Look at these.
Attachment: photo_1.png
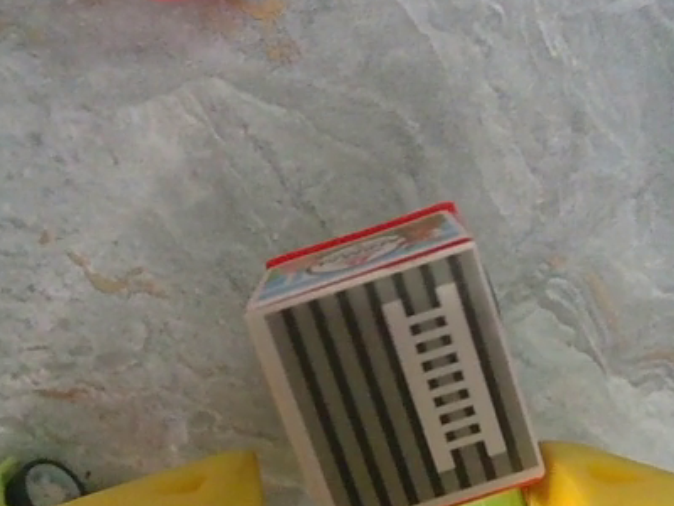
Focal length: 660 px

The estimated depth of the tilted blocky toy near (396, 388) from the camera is 0.072 meters.
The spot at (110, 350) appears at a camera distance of 0.111 meters.
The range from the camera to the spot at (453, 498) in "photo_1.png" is 0.074 meters.
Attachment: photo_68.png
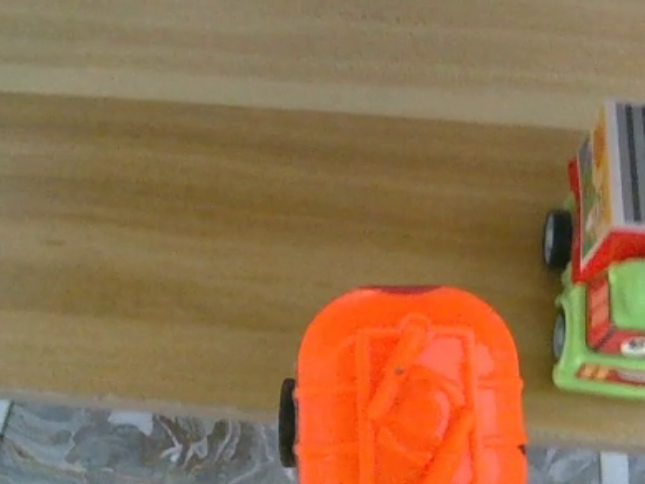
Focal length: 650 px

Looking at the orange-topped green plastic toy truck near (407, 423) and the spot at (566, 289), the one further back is the spot at (566, 289).
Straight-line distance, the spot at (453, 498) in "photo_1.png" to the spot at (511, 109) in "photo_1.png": 0.058 meters.
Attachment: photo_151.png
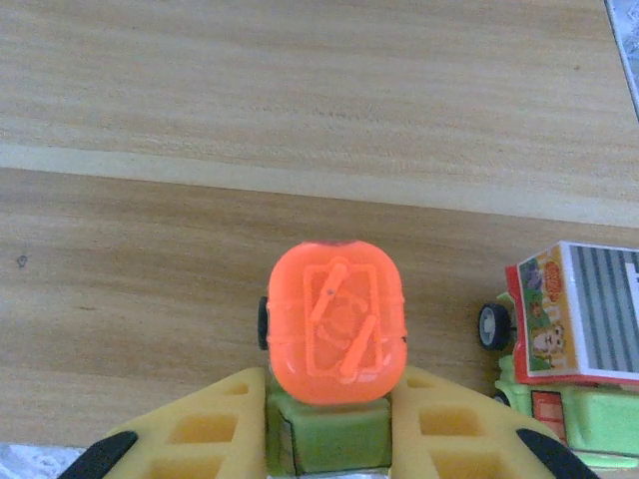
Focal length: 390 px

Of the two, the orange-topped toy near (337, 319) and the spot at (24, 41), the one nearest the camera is the orange-topped toy near (337, 319).
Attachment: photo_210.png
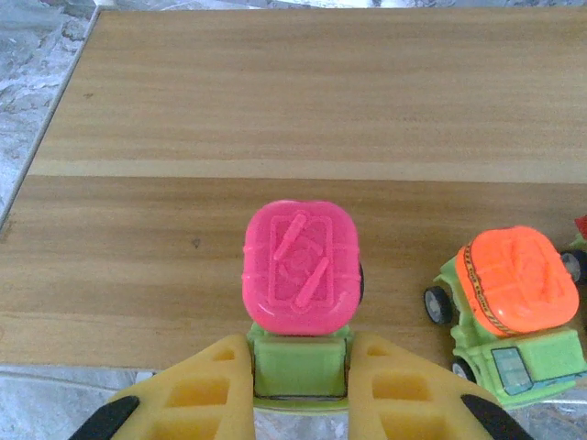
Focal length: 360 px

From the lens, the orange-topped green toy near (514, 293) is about 0.093 meters away.
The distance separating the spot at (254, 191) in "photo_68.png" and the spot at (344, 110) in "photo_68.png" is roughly 0.032 meters.
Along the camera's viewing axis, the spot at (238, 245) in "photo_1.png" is 0.107 meters out.
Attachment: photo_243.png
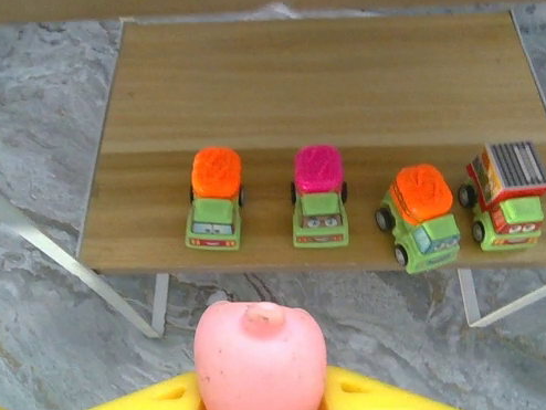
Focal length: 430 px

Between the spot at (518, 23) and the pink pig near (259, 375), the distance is 0.638 meters.
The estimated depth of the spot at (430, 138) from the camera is 0.277 meters.
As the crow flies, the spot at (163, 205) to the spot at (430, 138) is 0.171 meters.
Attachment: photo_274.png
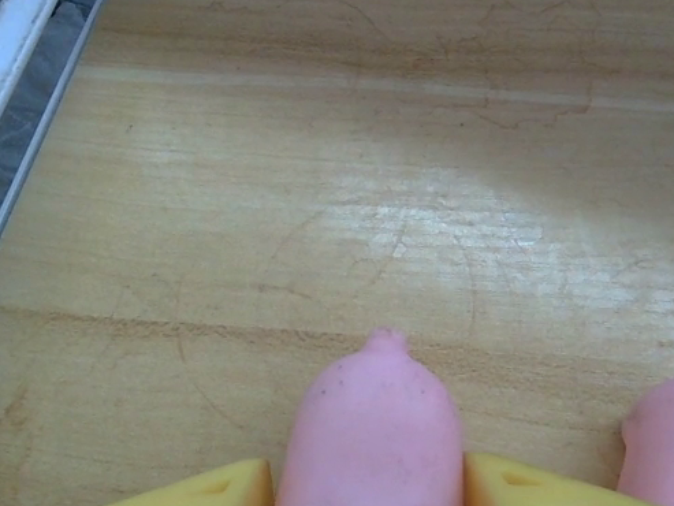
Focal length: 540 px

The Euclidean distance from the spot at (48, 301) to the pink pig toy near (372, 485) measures 0.085 meters.
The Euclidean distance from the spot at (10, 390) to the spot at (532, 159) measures 0.128 meters.
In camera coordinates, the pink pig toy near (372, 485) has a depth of 0.076 meters.
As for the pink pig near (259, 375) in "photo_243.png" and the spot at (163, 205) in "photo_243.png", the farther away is the spot at (163, 205) in "photo_243.png".
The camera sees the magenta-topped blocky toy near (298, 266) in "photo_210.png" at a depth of 0.074 meters.
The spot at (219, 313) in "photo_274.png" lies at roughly 0.117 meters from the camera.
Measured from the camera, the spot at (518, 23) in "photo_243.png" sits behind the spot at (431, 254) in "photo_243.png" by 0.344 meters.
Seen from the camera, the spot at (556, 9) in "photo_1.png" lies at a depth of 0.097 meters.
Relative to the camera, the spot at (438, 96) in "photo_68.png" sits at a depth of 0.169 meters.
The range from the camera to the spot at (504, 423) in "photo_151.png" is 0.064 meters.
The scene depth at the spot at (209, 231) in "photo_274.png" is 0.126 meters.
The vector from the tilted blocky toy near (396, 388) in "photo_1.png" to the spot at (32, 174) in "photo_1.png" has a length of 0.070 meters.
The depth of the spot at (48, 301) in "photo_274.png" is 0.120 meters.
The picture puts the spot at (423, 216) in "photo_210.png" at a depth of 0.143 meters.
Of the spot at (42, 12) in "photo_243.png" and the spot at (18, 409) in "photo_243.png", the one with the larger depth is the spot at (18, 409) in "photo_243.png".
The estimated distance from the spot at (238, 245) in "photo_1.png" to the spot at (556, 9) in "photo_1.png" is 0.062 meters.
